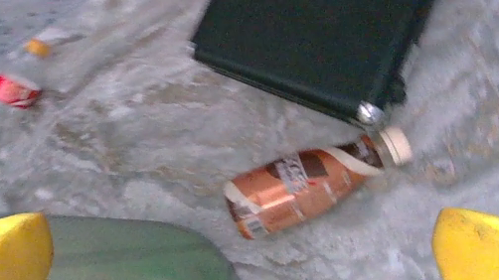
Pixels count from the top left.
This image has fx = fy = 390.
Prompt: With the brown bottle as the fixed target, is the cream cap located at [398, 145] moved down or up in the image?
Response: down

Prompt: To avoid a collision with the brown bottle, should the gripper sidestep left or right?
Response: left

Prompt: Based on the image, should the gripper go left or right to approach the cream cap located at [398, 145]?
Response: right

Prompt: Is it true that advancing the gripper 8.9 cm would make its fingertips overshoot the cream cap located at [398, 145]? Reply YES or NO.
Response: NO

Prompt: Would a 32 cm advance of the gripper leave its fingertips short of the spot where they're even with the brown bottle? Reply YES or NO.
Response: NO

